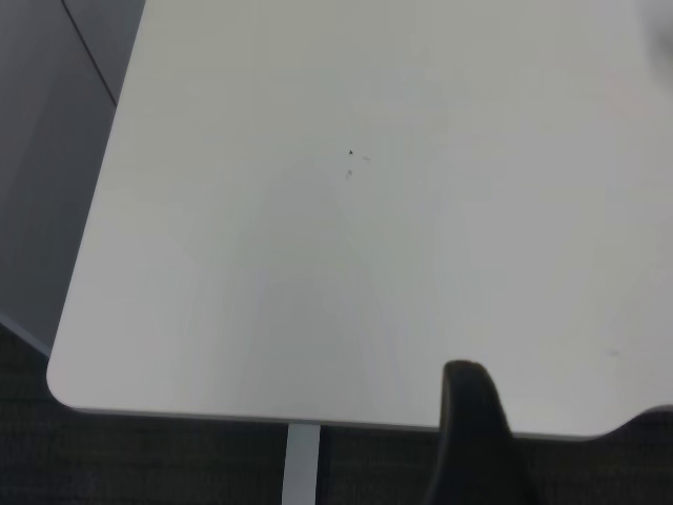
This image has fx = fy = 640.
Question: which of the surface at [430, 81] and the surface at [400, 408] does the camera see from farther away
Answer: the surface at [430, 81]

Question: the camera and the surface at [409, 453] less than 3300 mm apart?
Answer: yep

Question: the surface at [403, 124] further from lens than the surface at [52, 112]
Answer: nope

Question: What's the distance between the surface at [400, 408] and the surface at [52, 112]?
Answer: 746 mm

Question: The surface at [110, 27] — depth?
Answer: 1061 mm

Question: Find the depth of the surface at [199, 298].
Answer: 513 mm

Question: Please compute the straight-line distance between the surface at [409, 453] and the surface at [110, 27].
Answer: 977 mm

